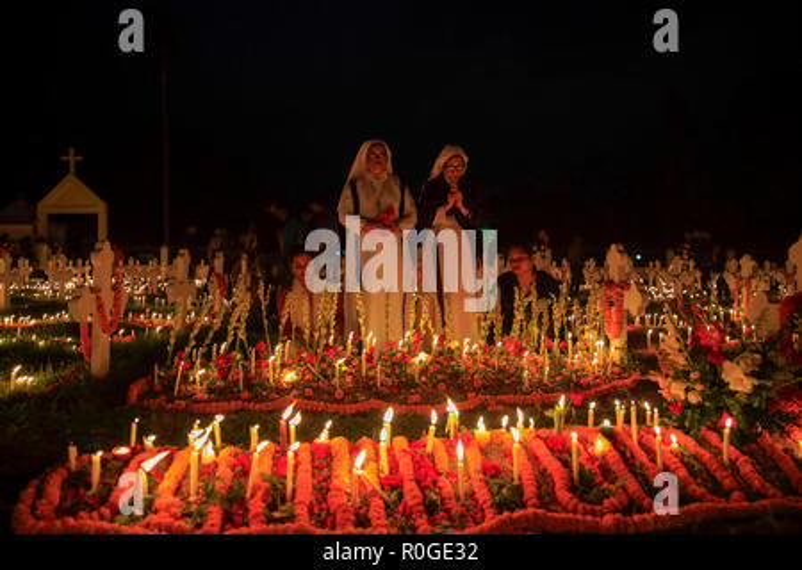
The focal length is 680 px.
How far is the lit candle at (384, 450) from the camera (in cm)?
459.8
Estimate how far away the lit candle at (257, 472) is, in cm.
434.0
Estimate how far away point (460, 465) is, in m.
4.279
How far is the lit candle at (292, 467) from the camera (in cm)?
427.0
